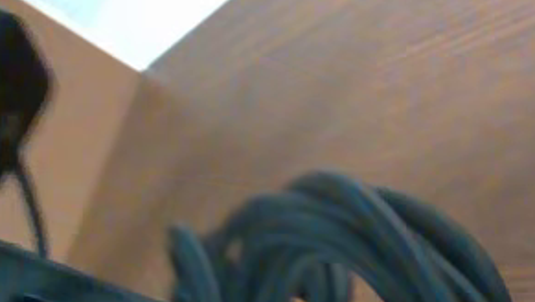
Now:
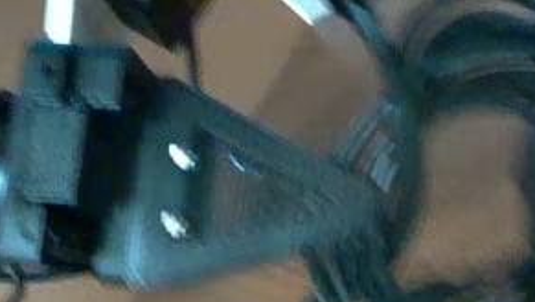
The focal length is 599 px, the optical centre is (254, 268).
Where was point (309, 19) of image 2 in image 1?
[144, 66]
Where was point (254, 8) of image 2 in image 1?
[84, 62]
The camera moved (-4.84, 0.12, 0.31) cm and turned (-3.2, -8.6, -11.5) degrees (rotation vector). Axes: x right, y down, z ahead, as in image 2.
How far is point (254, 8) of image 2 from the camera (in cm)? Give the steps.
Same point in image 1: (84, 62)
Lens distortion: small
Corrected for the turn = (84, 62) rotated by (3.2, 8.6, 11.5) degrees = (222, 9)
Disparity in x = 222 − 254 = -32 px
Pixels from centre = 222 − 254 = -32 px
Depth = (focal length × move right − pixels from centre × move ahead) ÷ disparity = (599 × (-4.84) − (-32) × 0.31) ÷ (-32) = (-2899.16 − (-9.92)) ÷ (-32) = -2889.24 ÷ (-32) = 90.3 cm
